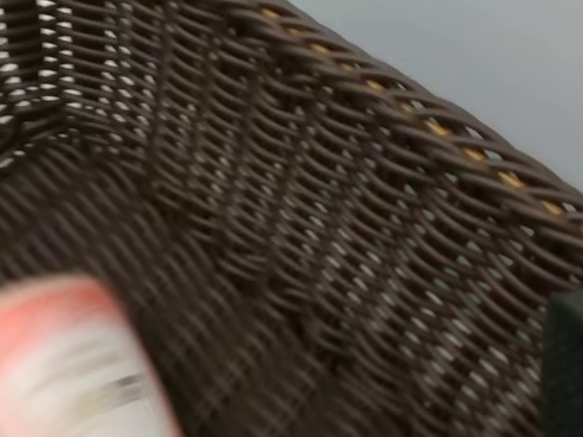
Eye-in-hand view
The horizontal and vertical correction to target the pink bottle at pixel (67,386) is 5.7 centimetres left and 10.8 centimetres down.
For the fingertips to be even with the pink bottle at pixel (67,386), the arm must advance 12.5 centimetres.
